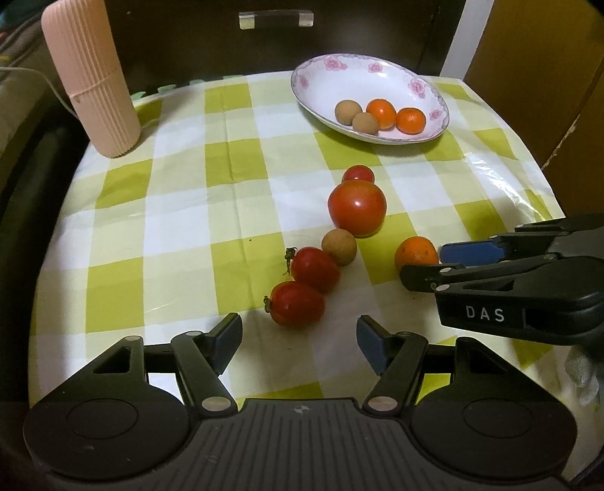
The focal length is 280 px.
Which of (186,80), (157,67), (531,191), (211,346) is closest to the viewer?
(211,346)

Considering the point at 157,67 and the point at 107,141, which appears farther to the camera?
the point at 157,67

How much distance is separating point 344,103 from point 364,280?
0.585 feet

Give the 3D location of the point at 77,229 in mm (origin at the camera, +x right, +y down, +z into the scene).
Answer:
(-202, -24, 197)

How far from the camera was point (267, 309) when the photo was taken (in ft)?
0.561

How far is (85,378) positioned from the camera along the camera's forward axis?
5.7 cm

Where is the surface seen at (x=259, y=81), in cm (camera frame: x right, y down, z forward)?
(-5.2, -22.2, 30.9)

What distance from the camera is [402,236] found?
0.735 ft

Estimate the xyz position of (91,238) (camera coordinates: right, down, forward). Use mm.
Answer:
(-182, -14, 196)

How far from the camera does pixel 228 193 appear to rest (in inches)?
9.02

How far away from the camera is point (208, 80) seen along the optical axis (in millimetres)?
312

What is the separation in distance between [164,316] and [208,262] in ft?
0.169

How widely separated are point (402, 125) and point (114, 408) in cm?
31.4

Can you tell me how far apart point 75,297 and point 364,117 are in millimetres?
303

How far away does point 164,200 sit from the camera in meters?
0.221

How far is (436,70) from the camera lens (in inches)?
13.74

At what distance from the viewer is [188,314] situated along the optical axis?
181 mm

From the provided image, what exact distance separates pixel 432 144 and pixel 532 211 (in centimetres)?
14.3

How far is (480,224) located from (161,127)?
0.352 m

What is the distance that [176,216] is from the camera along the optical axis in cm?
21.5

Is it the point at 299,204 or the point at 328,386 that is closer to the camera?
the point at 328,386

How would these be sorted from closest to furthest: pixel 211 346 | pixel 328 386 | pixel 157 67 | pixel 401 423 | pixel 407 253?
1. pixel 401 423
2. pixel 211 346
3. pixel 328 386
4. pixel 407 253
5. pixel 157 67

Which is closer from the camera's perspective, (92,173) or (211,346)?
(211,346)
